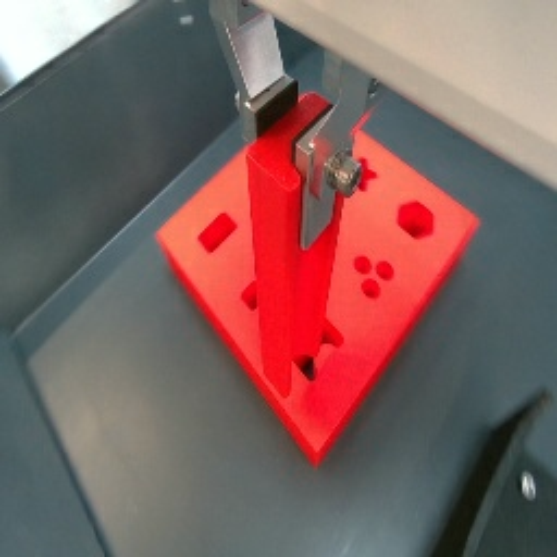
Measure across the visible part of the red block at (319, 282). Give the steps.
Real span ≈ 23.0 cm
Endpoints: (200, 192), (399, 343)
Span in pixels = sqrt((399 - 200)^2 + (343 - 192)^2) = 250 px
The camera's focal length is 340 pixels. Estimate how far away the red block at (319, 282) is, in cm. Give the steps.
Depth = focal length * real span / span in pixels = 340 * 23.0 / 250 = 31.3 cm
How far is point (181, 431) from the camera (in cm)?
31.3
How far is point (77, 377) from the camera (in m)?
0.344
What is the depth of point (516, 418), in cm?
24.6
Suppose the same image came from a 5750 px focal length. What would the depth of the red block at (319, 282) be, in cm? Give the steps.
Depth = focal length * real span / span in pixels = 5750 * 23.0 / 250 = 529.0 cm
